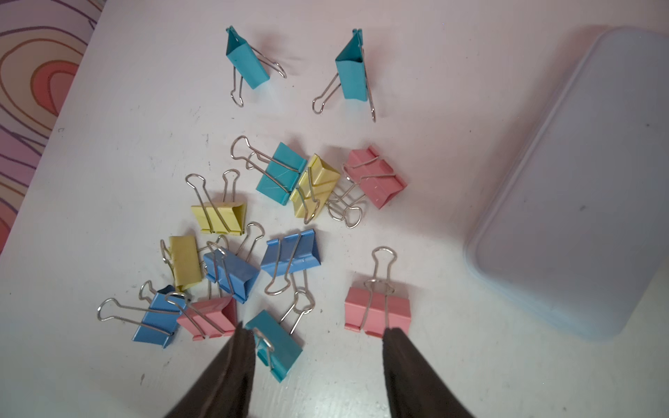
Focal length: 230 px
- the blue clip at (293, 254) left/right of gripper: left
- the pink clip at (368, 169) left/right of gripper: right
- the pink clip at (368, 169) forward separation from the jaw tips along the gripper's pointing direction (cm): 14.2
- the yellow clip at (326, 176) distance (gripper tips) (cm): 14.6
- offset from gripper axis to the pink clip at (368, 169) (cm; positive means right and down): 3.9, -2.3
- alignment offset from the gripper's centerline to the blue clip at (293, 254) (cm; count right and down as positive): -2.8, 4.4
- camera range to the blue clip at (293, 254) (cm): 21.5
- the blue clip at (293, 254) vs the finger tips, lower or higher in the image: higher
